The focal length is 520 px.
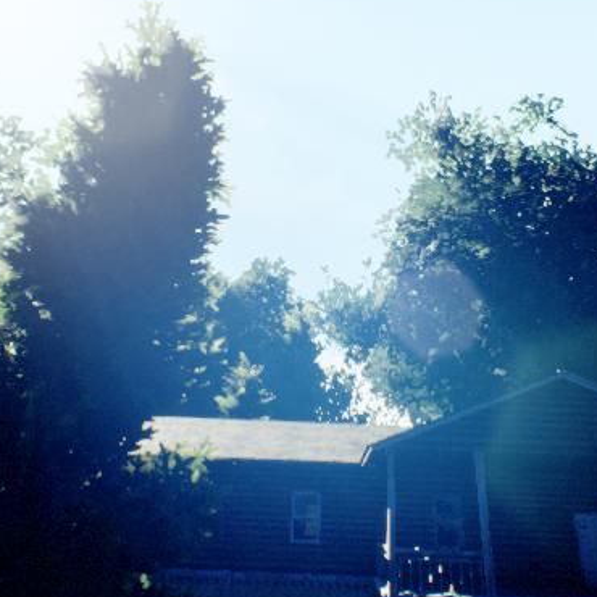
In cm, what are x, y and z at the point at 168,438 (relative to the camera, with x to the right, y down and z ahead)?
(-499, 531, 2163)

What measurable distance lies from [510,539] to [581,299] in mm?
19129

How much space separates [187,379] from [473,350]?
21.1 metres

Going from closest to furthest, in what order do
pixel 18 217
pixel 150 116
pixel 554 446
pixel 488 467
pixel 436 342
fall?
pixel 18 217 → pixel 150 116 → pixel 554 446 → pixel 488 467 → pixel 436 342

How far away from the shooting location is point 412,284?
31845 mm

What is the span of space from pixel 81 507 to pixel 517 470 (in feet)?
50.2

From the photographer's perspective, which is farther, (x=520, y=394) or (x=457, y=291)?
(x=457, y=291)

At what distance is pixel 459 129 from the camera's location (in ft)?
101

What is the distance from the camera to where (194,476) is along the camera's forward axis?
1081cm

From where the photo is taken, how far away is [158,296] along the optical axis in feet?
29.0

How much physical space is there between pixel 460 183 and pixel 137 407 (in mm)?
26291

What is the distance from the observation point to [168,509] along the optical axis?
26.2ft

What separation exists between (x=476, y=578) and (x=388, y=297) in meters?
17.7

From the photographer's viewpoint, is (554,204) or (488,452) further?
(554,204)

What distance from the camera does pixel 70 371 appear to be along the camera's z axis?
890 centimetres

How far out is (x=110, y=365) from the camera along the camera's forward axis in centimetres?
910

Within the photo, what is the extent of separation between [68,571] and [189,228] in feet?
18.4

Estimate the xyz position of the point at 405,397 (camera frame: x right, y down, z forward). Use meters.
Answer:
(7.70, 6.75, 36.99)

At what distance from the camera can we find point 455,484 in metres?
19.4

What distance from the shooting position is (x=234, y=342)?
212 feet

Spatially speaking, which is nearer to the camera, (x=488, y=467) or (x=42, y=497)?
(x=42, y=497)

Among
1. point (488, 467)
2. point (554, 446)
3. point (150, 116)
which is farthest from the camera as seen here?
point (488, 467)

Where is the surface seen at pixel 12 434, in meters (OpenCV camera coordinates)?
(-4.04, 1.87, 8.00)
